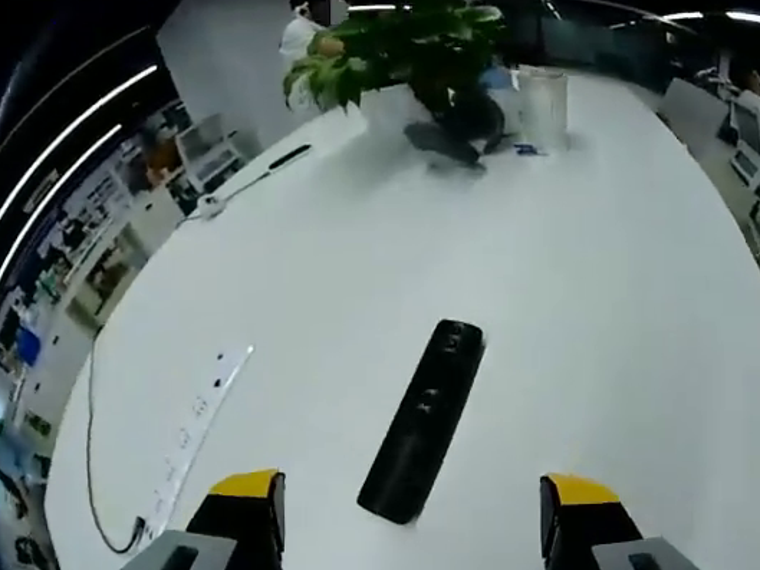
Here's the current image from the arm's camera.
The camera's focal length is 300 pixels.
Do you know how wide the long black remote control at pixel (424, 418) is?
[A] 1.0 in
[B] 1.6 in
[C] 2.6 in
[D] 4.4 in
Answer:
[B] 1.6 in
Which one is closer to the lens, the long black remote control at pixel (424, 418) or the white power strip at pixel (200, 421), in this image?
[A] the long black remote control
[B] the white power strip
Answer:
[A] the long black remote control
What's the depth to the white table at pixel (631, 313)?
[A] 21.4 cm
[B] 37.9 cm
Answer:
[A] 21.4 cm
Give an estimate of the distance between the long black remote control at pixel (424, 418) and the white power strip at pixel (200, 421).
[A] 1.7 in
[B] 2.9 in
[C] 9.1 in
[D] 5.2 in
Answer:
[C] 9.1 in
